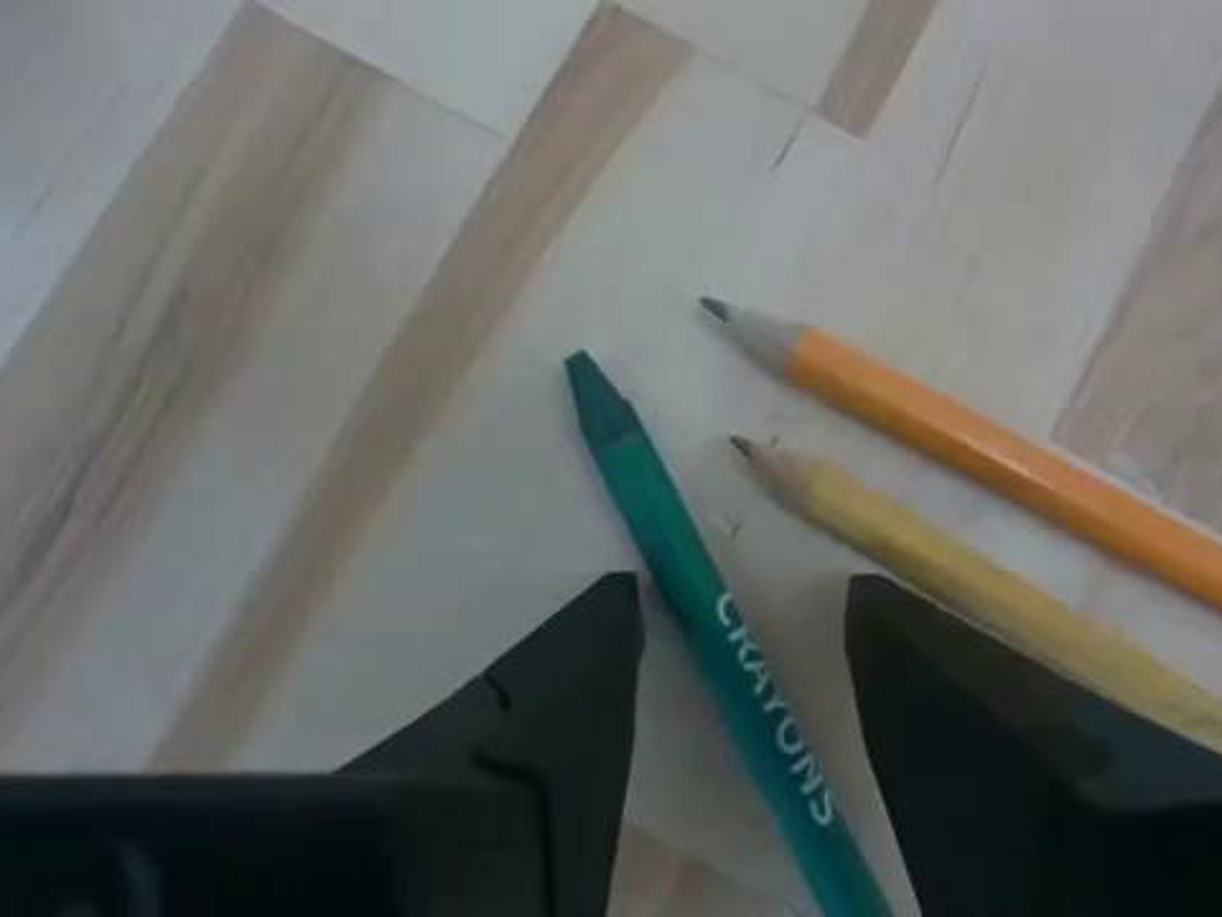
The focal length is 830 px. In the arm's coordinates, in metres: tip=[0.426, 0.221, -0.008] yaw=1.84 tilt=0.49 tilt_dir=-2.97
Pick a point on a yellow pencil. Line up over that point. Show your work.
Yellow pencil: pixel (1050, 632)
Going straight down, the gripper lands at: (741, 604)
Offset right in the picture: about 0.043 m
Offset up in the picture: about -0.005 m
Picture right, in the arm's axes = (cos(yaw), sin(yaw)) = (cos(1.84), sin(1.84)) = (-0.266, 0.964)
Picture up, in the arm's axes = (-sin(yaw), cos(yaw)) = (-0.964, -0.266)
Move = offset right * picture right + offset up * picture up = 0.043 * (-0.266, 0.964) + (-0.005) * (-0.964, -0.266) = (-0.007, 0.043) m
Target = tip + move = (0.426, 0.221) + (-0.007, 0.043) = (0.419, 0.264) m
Distance to move = sqrt((-0.007)^2 + 0.043^2) = 0.044 m
Lined up before moving (within 0.02 m)? 0.044 >= 0.02, so no
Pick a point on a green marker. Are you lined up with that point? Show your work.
Green marker: pixel (642, 487)
Going straight down, the gripper lands at: (741, 604)
Offset right in the picture: about -0.013 m
Offset up in the picture: about 0.015 m
Picture right, in the arm's axes = (cos(yaw), sin(yaw)) = (cos(1.84), sin(1.84)) = (-0.266, 0.964)
Picture up, in the arm's axes = (-sin(yaw), cos(yaw)) = (-0.964, -0.266)
Move = offset right * picture right + offset up * picture up = -0.013 * (-0.266, 0.964) + 0.015 * (-0.964, -0.266) = (-0.011, -0.017) m
Target = tip + move = (0.426, 0.221) + (-0.011, -0.017) = (0.415, 0.204) m
Distance to move = sqrt((-0.011)^2 + (-0.017)^2) = 0.02025 m
Lined up (within 0.02 m)? 0.02025 >= 0.02, so no
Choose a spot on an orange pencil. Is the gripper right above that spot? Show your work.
Orange pencil: pixel (948, 431)
Going straight down, the gripper lands at: (741, 604)
Offset right in the picture: about 0.029 m
Offset up in the picture: about 0.023 m
Picture right, in the arm's axes = (cos(yaw), sin(yaw)) = (cos(1.84), sin(1.84)) = (-0.266, 0.964)
Picture up, in the arm's axes = (-sin(yaw), cos(yaw)) = (-0.964, -0.266)
Move = offset right * picture right + offset up * picture up = 0.029 * (-0.266, 0.964) + 0.023 * (-0.964, -0.266) = (-0.030, 0.022) m
Target = tip + move = (0.426, 0.221) + (-0.030, 0.022) = (0.396, 0.243) m
Distance to move = sqrt((-0.030)^2 + 0.022^2) = 0.037 m
Lined up (within 0.02 m)? 0.037 >= 0.02, so no
